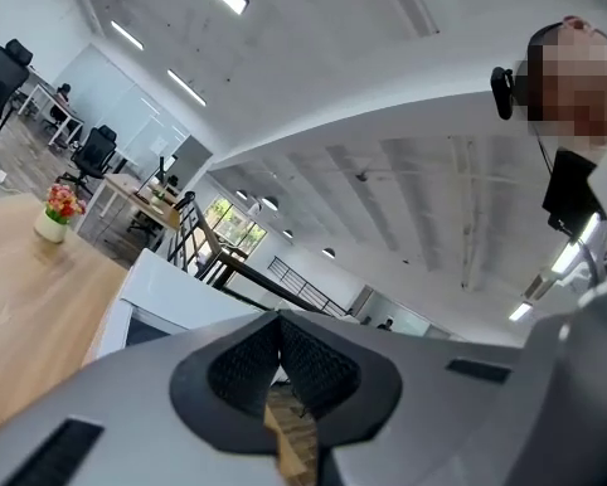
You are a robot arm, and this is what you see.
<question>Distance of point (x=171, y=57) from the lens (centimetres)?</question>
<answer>238.2 cm</answer>
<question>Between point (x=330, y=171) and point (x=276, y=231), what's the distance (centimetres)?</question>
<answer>411.1 cm</answer>
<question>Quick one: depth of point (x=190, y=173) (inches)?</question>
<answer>165.6 in</answer>
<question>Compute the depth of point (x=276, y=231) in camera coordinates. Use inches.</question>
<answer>294.3 in</answer>
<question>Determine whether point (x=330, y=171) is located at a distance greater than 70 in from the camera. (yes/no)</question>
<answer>Yes</answer>
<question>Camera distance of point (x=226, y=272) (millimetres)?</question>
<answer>1282 mm</answer>
